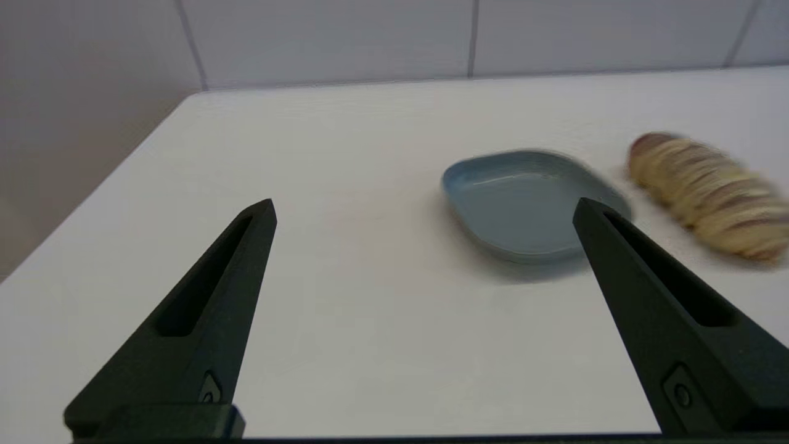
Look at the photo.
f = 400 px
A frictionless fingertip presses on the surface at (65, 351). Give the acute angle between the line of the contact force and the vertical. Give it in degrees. 0 deg.
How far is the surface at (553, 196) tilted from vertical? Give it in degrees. 88 deg.
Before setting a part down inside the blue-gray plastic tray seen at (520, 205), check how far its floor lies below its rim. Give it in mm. 18 mm.
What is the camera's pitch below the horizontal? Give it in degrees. 38 deg.
